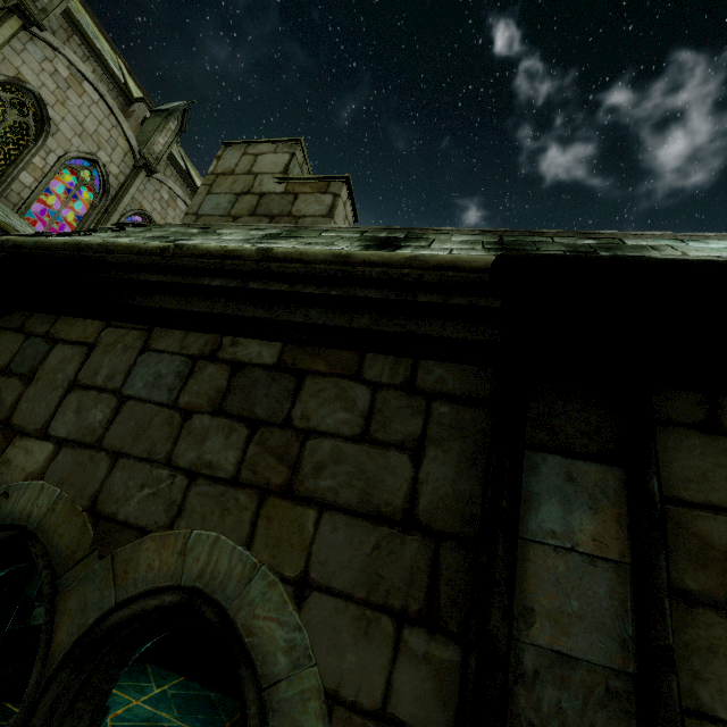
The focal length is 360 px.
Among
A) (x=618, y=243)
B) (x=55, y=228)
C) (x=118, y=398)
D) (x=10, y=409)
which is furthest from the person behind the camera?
(x=55, y=228)

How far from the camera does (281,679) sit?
51.0 inches

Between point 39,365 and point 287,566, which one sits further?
point 39,365

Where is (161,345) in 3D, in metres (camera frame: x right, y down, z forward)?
(-1.16, -0.10, 2.08)

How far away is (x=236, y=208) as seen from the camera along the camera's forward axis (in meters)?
4.91

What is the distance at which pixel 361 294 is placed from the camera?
1752 mm

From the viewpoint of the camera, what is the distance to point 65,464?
6.16ft

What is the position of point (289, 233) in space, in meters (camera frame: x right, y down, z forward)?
(-0.78, -1.36, 3.79)

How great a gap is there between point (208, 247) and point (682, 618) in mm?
2504

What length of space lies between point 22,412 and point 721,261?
324cm

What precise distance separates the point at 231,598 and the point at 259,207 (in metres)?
4.60

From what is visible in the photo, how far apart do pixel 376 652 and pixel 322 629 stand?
211mm

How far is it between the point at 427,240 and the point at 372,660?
119 inches

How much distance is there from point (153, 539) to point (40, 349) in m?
1.54

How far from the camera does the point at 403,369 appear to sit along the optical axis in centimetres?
171

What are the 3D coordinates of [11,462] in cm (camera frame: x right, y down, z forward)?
(-189, 53, 195)

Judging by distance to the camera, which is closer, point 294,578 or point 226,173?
point 294,578

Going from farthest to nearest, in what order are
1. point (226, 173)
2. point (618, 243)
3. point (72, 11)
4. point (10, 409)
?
point (72, 11)
point (226, 173)
point (618, 243)
point (10, 409)

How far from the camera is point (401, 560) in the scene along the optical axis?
1.38 metres

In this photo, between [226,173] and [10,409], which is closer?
[10,409]

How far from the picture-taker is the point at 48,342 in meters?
2.30

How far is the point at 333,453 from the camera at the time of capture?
1.62 metres

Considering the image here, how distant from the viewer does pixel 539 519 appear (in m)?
1.23
